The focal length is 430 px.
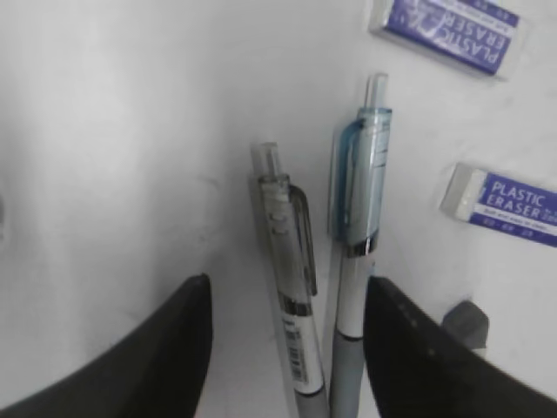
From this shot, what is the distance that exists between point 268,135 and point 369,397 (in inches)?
4.73

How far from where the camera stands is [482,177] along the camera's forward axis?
0.518 ft

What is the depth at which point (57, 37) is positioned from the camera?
127 mm

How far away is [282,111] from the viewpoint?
0.14 meters

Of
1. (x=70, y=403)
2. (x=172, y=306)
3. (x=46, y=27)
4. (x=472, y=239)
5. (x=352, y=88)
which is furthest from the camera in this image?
(x=472, y=239)

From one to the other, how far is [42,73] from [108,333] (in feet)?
0.30

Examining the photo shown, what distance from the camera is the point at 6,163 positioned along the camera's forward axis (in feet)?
0.44

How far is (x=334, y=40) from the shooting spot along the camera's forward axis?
0.14m

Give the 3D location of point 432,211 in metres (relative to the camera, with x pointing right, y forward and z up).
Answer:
(0.058, 0.164, -0.007)

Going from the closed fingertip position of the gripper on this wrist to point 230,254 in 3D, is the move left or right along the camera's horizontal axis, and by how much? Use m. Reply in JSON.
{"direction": "left", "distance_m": 0.020}

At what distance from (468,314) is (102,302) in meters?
0.14

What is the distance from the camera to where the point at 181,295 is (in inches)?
4.07

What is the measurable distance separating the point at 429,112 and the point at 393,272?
0.203ft

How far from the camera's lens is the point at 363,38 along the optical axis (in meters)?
0.14

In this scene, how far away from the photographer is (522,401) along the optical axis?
0.06 metres

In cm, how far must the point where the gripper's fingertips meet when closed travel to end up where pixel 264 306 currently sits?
4.4

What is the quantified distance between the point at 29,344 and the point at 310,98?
129 mm

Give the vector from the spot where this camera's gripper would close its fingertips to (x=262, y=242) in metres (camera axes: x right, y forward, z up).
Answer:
(-0.009, 0.036, 0.017)

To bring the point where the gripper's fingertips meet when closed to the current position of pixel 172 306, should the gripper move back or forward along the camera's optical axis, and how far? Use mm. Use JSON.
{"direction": "back", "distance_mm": 23}

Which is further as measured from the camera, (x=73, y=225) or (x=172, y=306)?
(x=73, y=225)

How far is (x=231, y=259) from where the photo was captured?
0.508 ft

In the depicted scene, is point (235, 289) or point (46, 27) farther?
point (235, 289)

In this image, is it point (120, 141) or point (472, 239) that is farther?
point (472, 239)

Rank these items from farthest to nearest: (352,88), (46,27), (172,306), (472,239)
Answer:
(472,239) → (352,88) → (46,27) → (172,306)

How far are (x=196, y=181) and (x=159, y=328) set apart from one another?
65mm

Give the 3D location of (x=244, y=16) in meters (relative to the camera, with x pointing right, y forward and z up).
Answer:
(-0.011, 0.134, 0.055)

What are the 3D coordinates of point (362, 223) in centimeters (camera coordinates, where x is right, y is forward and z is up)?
(3.0, 15.5, -1.1)
